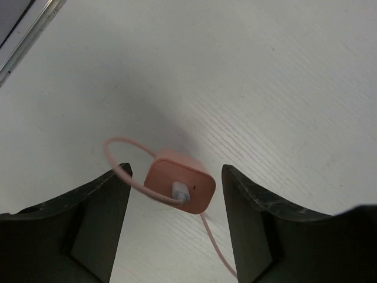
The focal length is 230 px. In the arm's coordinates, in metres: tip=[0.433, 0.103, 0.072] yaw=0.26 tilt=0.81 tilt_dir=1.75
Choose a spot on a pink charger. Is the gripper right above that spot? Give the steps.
Pink charger: at (183, 184)
Going straight down, the gripper lands at: (175, 169)
Error right in the image ≈ 0.003 m
Error up in the image ≈ -0.005 m
Image right, in the arm's axes = (cos(yaw), sin(yaw)) = (cos(0.26), sin(0.26)) = (0.966, 0.257)
Image up, in the arm's axes = (-sin(yaw), cos(yaw)) = (-0.257, 0.966)
Move = error right · image right + error up · image up = 0.003 · (0.966, 0.257) + (-0.005) · (-0.257, 0.966) = (0.004, -0.004) m
New position = tip + move = (0.433, 0.103) + (0.004, -0.004) = (0.437, 0.099) m
Length of the move = √(0.004² + (-0.004)²) = 0.006 m
Lined up (within 0.02 m)? 0.006 < 0.02, so yes
